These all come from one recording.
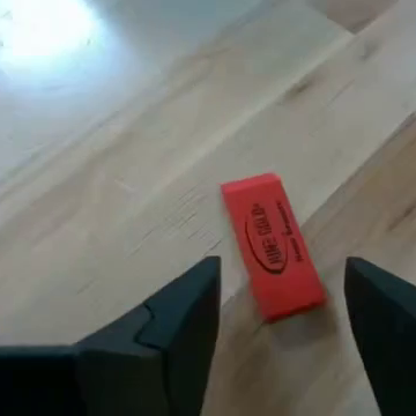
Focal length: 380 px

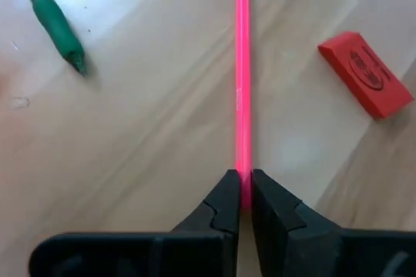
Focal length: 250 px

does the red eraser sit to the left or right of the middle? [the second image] right
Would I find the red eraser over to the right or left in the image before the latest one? right
